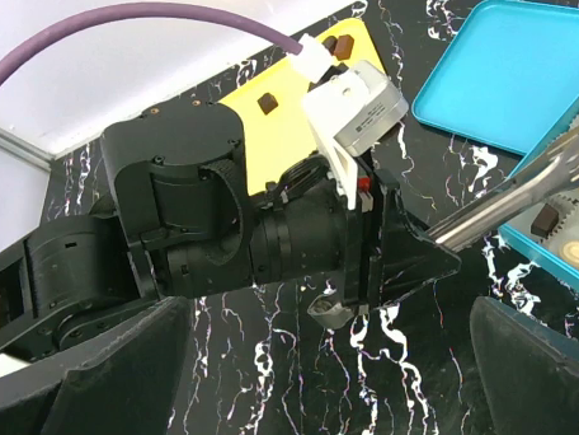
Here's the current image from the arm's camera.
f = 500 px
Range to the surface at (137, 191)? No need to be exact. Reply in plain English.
The depth of the surface at (137, 191) is 247 mm.

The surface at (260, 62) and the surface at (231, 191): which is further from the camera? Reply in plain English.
Between the surface at (231, 191) and the surface at (260, 62), the one that lies farther from the camera is the surface at (260, 62).

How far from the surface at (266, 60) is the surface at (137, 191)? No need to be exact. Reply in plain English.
The actual distance between the surface at (137, 191) and the surface at (266, 60) is close to 641 mm.

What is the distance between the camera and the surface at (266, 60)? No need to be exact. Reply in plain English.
The range from the camera to the surface at (266, 60) is 838 mm.

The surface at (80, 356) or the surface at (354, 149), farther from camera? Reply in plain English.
Between the surface at (80, 356) and the surface at (354, 149), the object deeper in the scene is the surface at (354, 149).

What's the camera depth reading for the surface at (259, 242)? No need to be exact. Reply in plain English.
Looking through the camera, the surface at (259, 242) is about 299 mm away.

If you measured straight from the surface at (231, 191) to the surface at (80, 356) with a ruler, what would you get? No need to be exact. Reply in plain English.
The straight-line distance between the surface at (231, 191) and the surface at (80, 356) is 163 mm.

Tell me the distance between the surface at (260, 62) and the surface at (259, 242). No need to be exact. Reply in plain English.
The real-world distance between the surface at (260, 62) and the surface at (259, 242) is approximately 609 mm.

